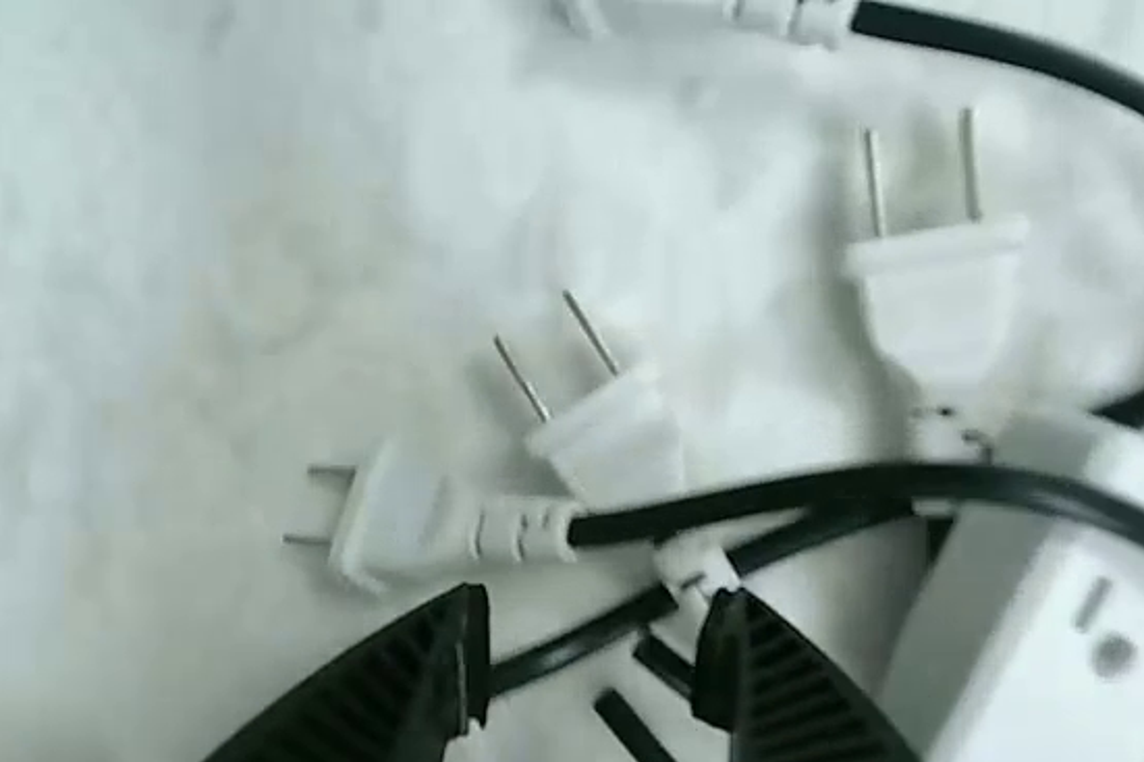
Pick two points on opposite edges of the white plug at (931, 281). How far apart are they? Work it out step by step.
Real size: about 2.1 cm
Edge pixels: (849, 271), (1015, 293)
Size in the image = sqrt((1015 - 849)^2 + (293 - 271)^2) = 167 px
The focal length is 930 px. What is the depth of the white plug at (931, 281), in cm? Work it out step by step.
Depth = focal length * real size / size in the image = 930 * 2.1 / 167 = 11.7 cm
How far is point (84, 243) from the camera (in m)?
0.17
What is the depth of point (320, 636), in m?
0.17
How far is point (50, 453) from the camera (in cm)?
17.8
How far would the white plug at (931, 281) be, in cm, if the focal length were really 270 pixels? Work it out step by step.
Depth = focal length * real size / size in the image = 270 * 2.1 / 167 = 3.4 cm
